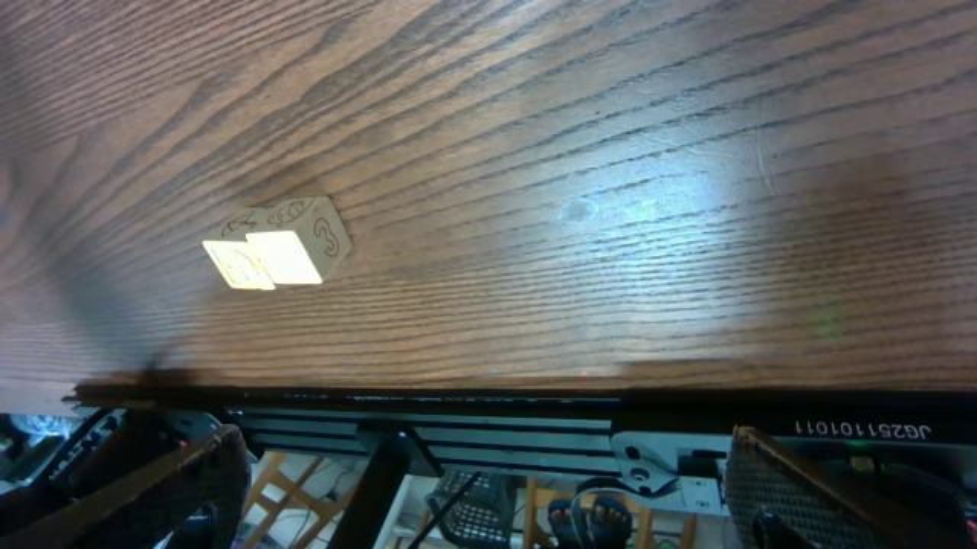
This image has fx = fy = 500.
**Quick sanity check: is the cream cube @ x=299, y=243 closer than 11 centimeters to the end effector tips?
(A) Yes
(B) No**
(B)

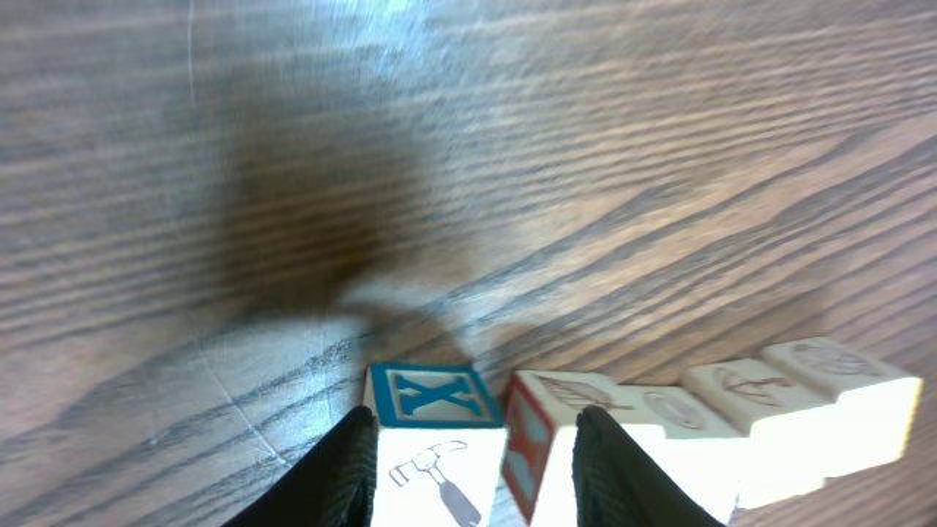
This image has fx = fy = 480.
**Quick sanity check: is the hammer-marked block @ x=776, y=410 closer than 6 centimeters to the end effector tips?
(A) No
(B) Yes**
(A)

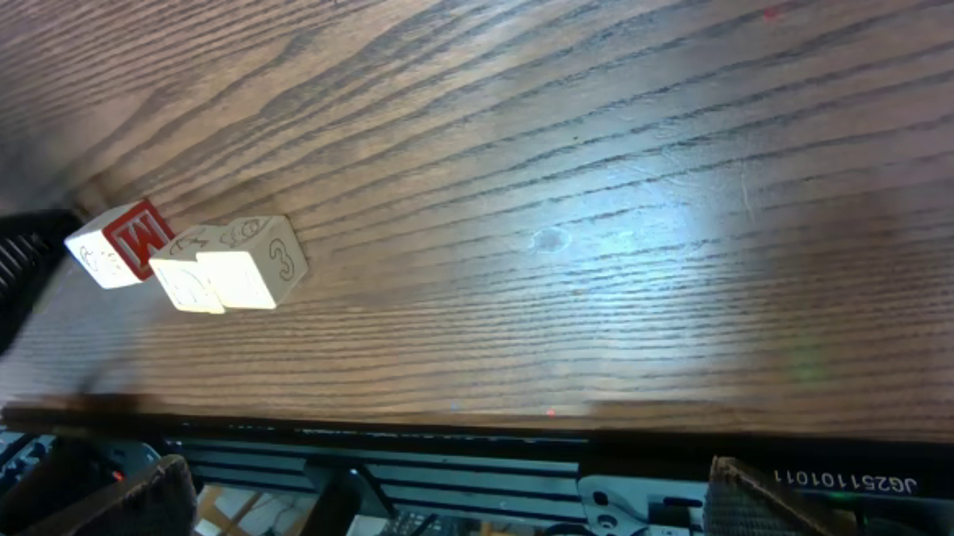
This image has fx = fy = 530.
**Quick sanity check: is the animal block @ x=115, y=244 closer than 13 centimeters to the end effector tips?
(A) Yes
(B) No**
(B)

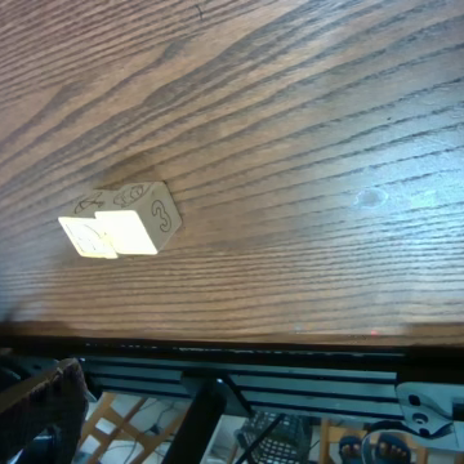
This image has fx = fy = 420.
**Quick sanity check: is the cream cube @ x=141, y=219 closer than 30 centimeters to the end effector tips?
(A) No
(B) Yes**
(B)

